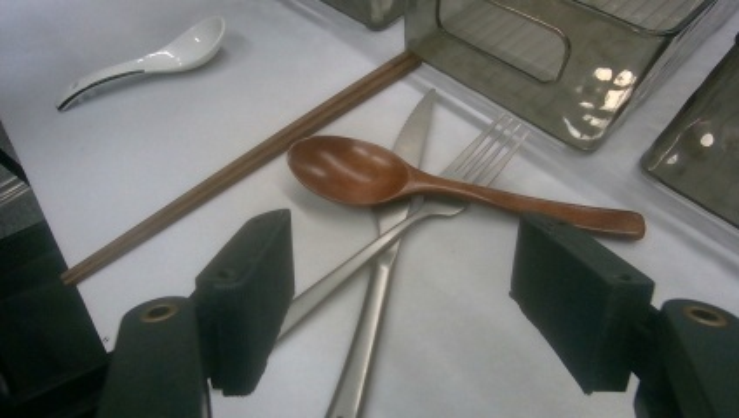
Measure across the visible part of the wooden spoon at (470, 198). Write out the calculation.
Actual size ≈ 18.1 cm
Opposite edges: (288, 158), (642, 236)
Size in the image = √((642 - 288)² + (236 - 158)²) = 362 px
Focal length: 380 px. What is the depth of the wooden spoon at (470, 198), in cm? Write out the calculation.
Depth = focal length × actual size / size in the image = 380 × 18.1 / 362 = 19.0 cm
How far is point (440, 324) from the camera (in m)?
0.17
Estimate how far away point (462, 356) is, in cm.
16.4
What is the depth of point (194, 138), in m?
0.25
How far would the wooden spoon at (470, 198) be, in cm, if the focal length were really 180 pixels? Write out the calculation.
Depth = focal length × actual size / size in the image = 180 × 18.1 / 362 = 9.0 cm
